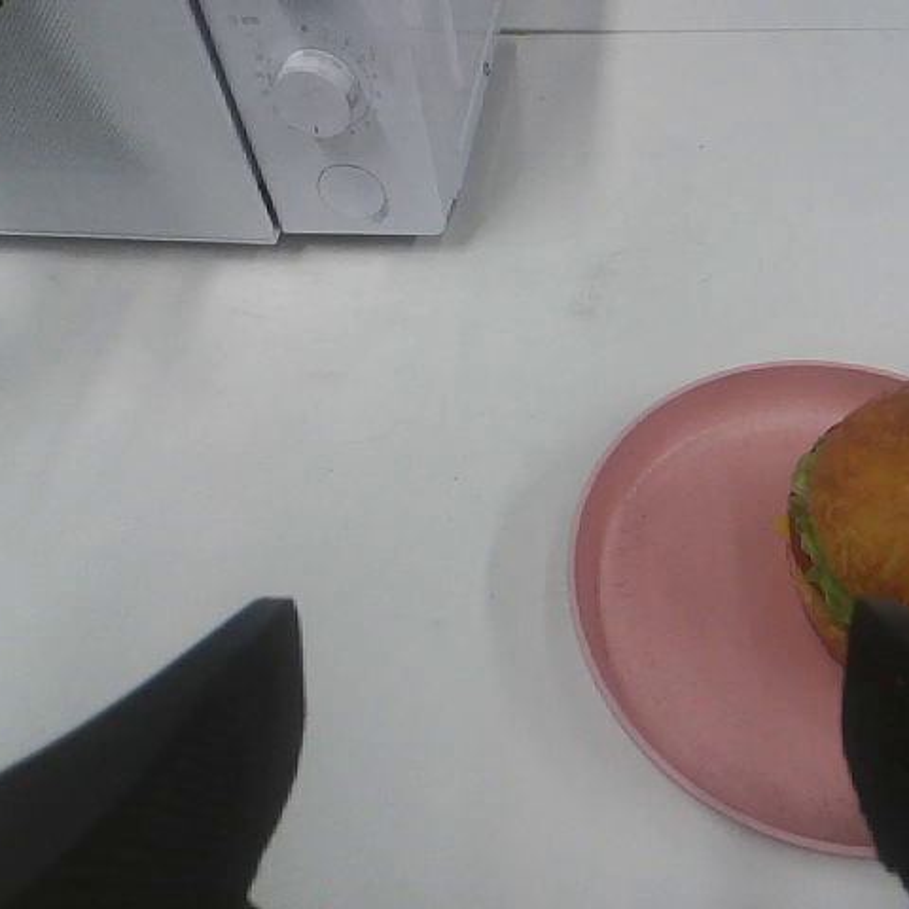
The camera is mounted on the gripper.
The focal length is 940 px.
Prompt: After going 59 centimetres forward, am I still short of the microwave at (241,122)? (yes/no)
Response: No

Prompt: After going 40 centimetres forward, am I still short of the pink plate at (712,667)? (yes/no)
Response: No

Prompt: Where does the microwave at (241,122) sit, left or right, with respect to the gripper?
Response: Left

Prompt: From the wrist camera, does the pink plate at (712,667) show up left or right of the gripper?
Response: Right

